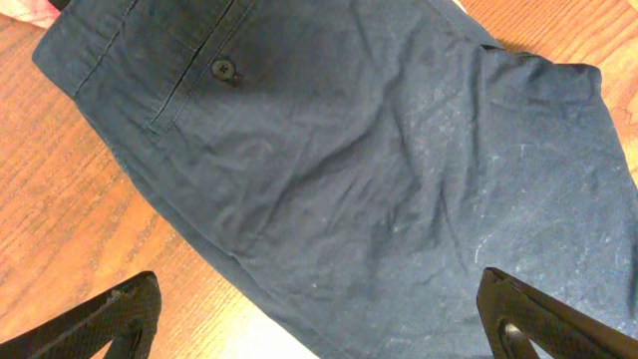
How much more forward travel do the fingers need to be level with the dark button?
Something like 17.4 centimeters.
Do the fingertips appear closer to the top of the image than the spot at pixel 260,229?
No.
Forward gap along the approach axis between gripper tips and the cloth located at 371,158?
Close to 16.0 centimeters.
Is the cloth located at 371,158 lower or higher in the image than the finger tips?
In the image, the cloth located at 371,158 appears higher than the finger tips.
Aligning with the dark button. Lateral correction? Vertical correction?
Just 6.9 centimeters left and 4.8 centimeters up.
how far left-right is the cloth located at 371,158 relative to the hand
Close to 4.1 centimeters right.
